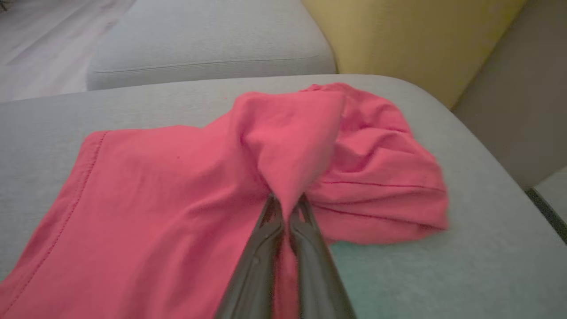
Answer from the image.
pixel (53, 102) distance from viewpoint = 28.2 centimetres.
pixel (63, 249) distance from viewpoint = 13.4 centimetres.
pixel (322, 57) distance from viewpoint = 48.0 centimetres.
pixel (374, 145) distance from viewpoint = 17.0 centimetres.
pixel (82, 56) distance from viewpoint = 116.1 centimetres.
pixel (313, 39) distance from viewpoint = 49.1 centimetres.
dist pixel (374, 145) to pixel (53, 102) = 40.7 centimetres.
pixel (467, 216) camera depth = 19.5 centimetres.
